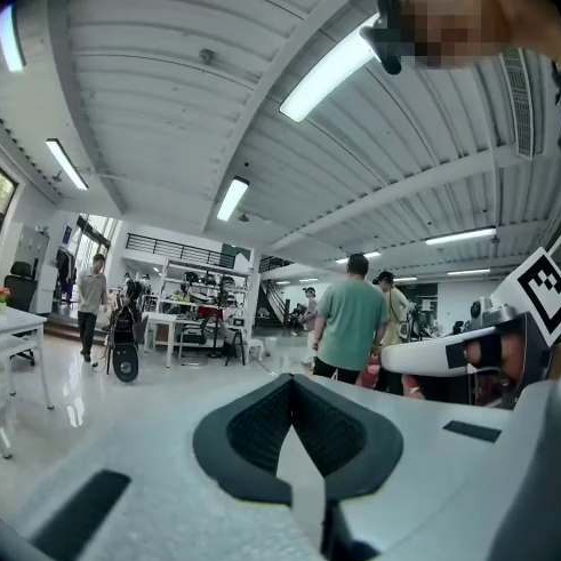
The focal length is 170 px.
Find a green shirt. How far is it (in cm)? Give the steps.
Location: (350, 320)
Edges: (327, 364), (366, 282)
Size in pixels = √((366 - 327)² + (364 - 282)²) = 91 px
True size ≈ 76.4 cm
Distance from the camera = focal length · true size / size in pixels = 170 · 76.4 / 91 = 142.7 cm
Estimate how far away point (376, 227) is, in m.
3.162
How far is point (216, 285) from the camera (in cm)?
358.5
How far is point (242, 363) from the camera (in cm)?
305.0
